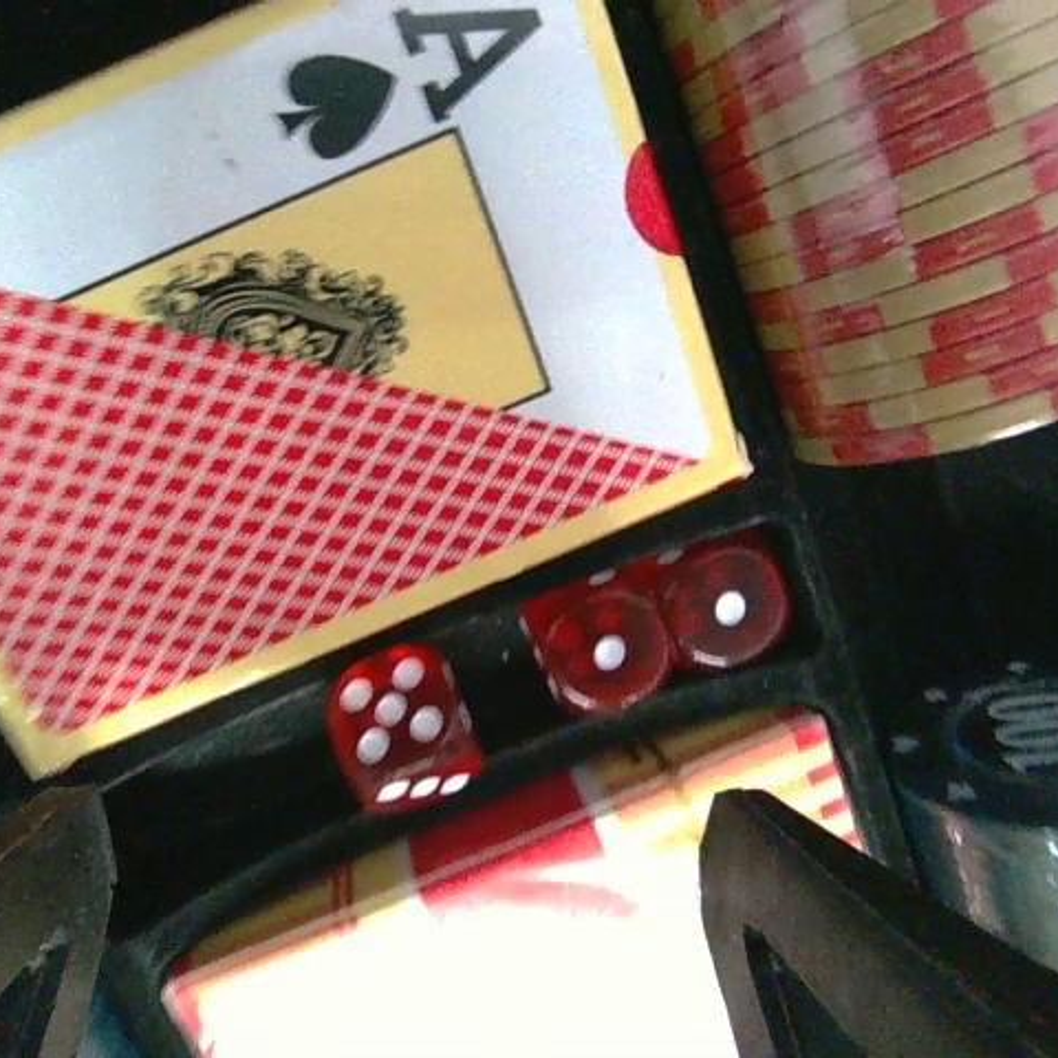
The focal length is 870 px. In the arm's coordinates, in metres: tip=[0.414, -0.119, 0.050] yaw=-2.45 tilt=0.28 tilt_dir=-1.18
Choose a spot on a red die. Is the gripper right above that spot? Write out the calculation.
Red die: pixel (397, 717)
Going straight down, the gripper lands at: (400, 799)
Gap right in the picture ~ 0.000 m
Gap up in the picture ~ 0.011 m
Picture right, in the arm's axes = (cos(yaw), sin(yaw)) = (cos(-2.45), sin(-2.45)) = (-0.770, -0.638)
Picture up, in the arm's axes = (-sin(yaw), cos(yaw)) = (0.638, -0.770)
Move = gap right * picture right + gap up * picture up = 0.000 * (-0.770, -0.638) + 0.011 * (0.638, -0.770) = (0.007, -0.008) m
Goal = tip + move = (0.414, -0.119) + (0.007, -0.008) = (0.421, -0.127) m
Distance to move = sqrt(0.007**2 + (-0.008)**2) = 0.011 m
Lined up (within 0.02 m)? 0.011 < 0.02, so yes
